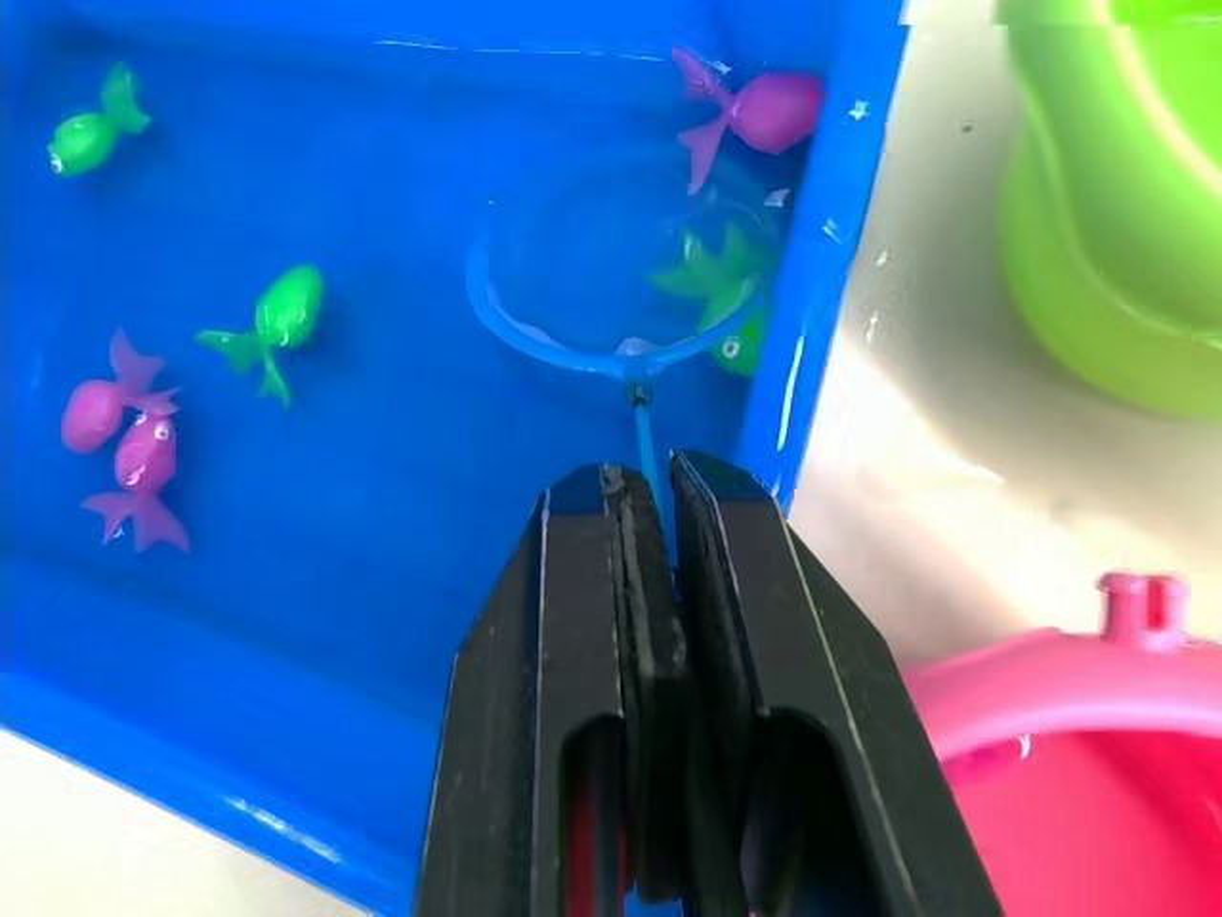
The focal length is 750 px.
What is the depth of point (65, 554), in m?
0.21
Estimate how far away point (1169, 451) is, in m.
0.17
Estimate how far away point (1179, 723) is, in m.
0.10
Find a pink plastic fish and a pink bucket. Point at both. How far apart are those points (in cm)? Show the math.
Pink plastic fish: pixel (90, 421), depth ~ 20.4 cm
Pink bucket: pixel (1131, 784), depth ~ 16.1 cm
Difference across the image ~ 27.0 cm
Depth difference = 20.4 - 16.1 = 4.3 cm
Total distance = sqrt(difference across the image**2 + depth difference**2) = sqrt(27.0**2 + 4.3**2) = 27.3 cm
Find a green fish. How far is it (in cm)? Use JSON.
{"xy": [287, 314], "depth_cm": 19.2}
